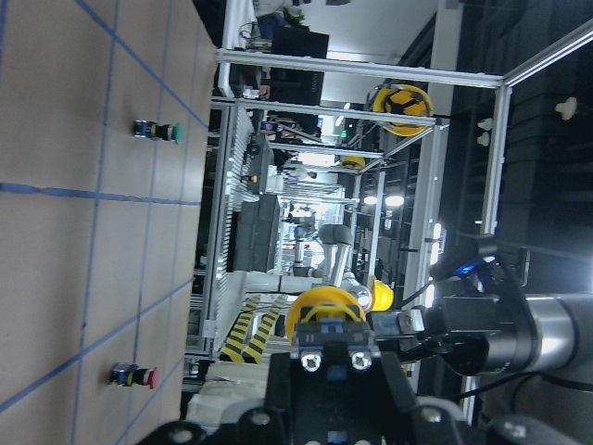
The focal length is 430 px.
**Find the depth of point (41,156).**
0.497 m

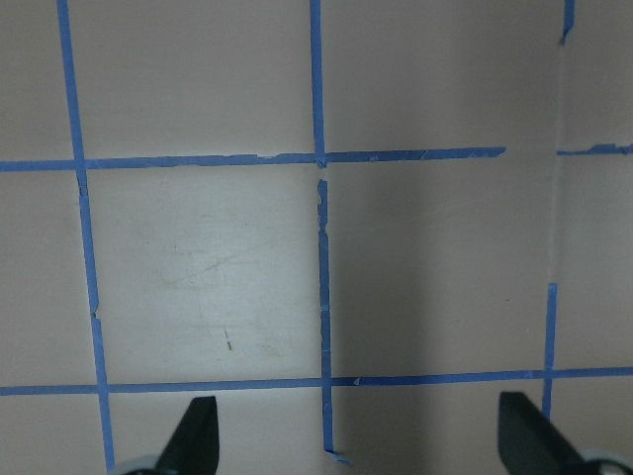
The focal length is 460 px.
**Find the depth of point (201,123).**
0.453 m

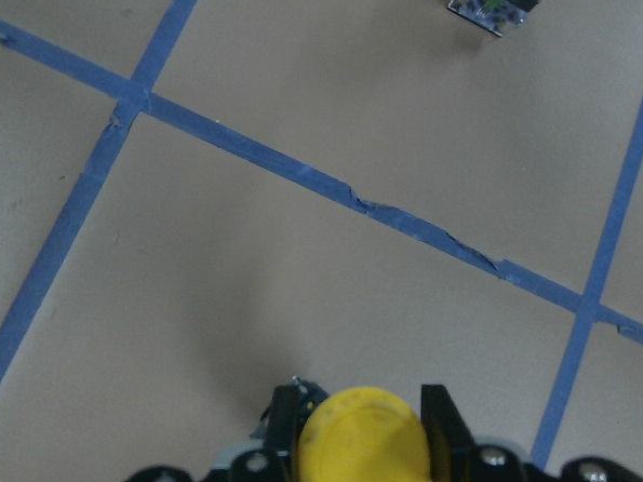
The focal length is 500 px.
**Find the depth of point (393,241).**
0.236 m

